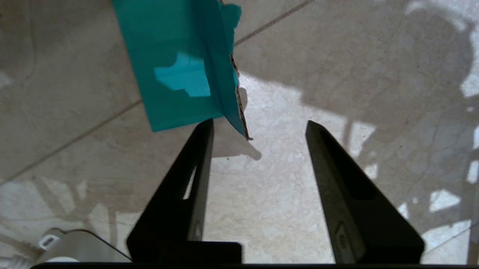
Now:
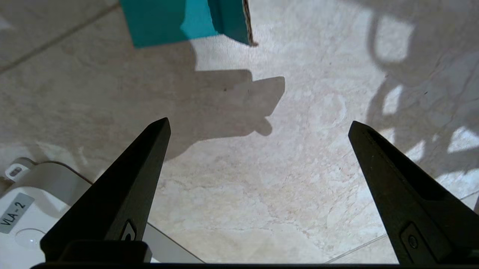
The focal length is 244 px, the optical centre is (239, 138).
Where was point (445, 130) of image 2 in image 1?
[424, 176]
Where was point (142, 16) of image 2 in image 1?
[159, 108]
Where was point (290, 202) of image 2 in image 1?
[292, 251]
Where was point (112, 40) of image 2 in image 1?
[135, 127]
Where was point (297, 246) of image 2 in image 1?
out of view
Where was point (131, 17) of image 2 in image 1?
[150, 109]
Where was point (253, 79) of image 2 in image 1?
[251, 147]
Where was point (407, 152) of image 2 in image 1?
[394, 198]
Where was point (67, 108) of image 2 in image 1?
[95, 183]
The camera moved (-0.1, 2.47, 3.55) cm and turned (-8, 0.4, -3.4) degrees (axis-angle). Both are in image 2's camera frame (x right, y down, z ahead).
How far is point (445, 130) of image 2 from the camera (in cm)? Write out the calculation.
Same point in image 1: (424, 176)
Lens distortion: small
Without the rotation = (424, 176) rotated by (8, -0.4, 3.4) degrees = (417, 152)
Disparity in x = 417 − 445 = -28 px
Pixels from centre = 417 − 239 = 178 px
Depth = (focal length × move right − pixels from centre × move ahead) ÷ disparity = (244 × (-0.1) − 178 × 3.55) ÷ (-28) = (-24.4 − 631.9) ÷ (-28) = -656.3 ÷ (-28) = 23.4 cm
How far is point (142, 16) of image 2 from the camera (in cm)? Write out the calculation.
Same point in image 1: (159, 108)
Lens distortion: small
Without the rotation = (159, 108) rotated by (8, -0.4, 3.4) degrees = (158, 68)
Disparity in y = 68 − 16 = 52 px
Pixels from centre = 68 − 138 = -70 px
Depth = (focal length × move down − pixels from centre × move ahead) ÷ disparity = (244 × 2.47 − (-70) × 3.55) ÷ 52 = (602.68 − (-248.5)) ÷ 52 = 851.18 ÷ 52 = 16.4 cm
